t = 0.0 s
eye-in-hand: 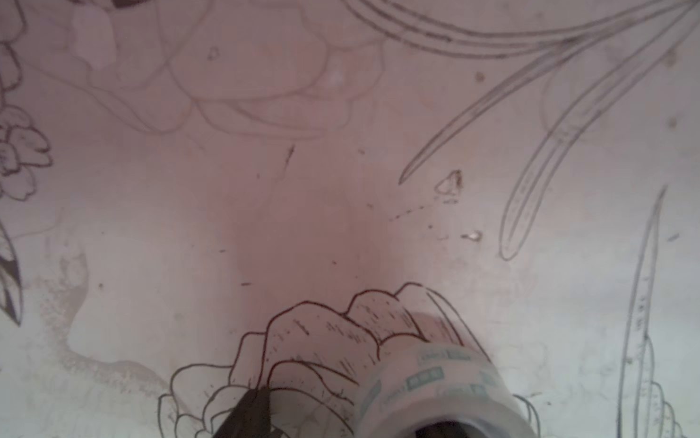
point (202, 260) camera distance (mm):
83
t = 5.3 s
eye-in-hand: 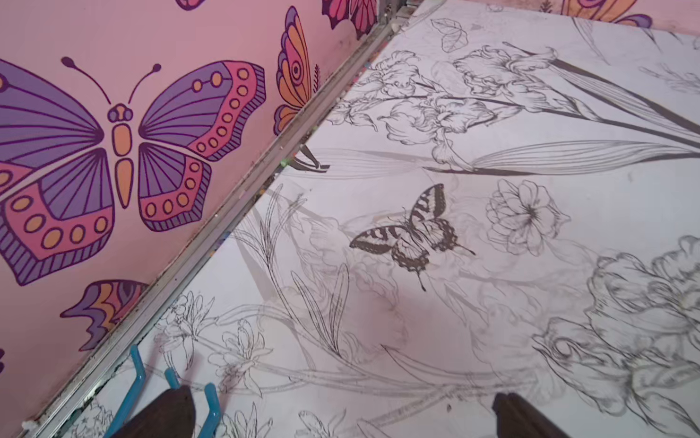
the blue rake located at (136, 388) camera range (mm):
215
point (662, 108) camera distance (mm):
280
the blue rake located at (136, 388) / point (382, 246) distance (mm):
198
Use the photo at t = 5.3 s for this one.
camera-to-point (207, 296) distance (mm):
248
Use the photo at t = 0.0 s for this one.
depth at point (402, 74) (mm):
72
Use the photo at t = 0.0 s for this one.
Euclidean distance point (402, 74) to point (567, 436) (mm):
110
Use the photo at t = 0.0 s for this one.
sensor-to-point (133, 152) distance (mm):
76
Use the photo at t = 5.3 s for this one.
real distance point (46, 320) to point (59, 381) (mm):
65
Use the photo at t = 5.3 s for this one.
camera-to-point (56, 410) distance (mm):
234
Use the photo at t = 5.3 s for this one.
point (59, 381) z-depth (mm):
272
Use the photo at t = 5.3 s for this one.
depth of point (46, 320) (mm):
248
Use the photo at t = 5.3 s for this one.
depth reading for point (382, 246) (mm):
249
